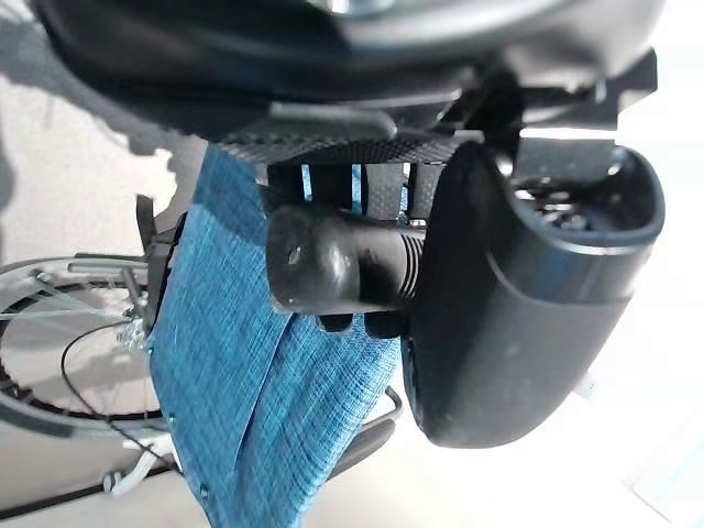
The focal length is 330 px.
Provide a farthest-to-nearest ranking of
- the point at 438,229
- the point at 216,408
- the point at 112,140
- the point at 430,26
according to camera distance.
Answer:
the point at 112,140, the point at 216,408, the point at 438,229, the point at 430,26

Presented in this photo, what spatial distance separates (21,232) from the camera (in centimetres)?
57.6

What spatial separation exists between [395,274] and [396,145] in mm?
36

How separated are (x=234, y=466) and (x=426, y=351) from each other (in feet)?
0.93

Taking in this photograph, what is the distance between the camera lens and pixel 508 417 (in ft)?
0.21

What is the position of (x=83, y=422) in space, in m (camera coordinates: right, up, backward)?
(-0.403, -0.214, -0.462)

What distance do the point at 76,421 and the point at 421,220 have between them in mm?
591

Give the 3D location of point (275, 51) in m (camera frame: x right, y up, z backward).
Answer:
(-0.013, 0.029, -0.045)

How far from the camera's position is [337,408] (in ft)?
0.69

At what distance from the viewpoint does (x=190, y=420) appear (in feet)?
1.12

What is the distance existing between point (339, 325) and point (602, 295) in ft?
0.29

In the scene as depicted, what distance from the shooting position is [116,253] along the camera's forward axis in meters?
0.70

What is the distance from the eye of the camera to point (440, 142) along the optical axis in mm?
67

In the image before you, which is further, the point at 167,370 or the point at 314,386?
the point at 167,370

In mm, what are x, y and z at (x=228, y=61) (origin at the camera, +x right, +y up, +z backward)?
(-19, 29, -46)

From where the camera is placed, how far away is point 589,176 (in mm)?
54

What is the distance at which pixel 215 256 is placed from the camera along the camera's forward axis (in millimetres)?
327

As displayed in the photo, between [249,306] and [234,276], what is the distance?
1.41 inches

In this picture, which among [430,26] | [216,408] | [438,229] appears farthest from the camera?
[216,408]

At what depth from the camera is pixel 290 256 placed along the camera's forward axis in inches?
3.49

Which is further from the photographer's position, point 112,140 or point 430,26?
point 112,140

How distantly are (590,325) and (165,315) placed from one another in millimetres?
478

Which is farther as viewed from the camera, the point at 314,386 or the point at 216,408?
the point at 216,408
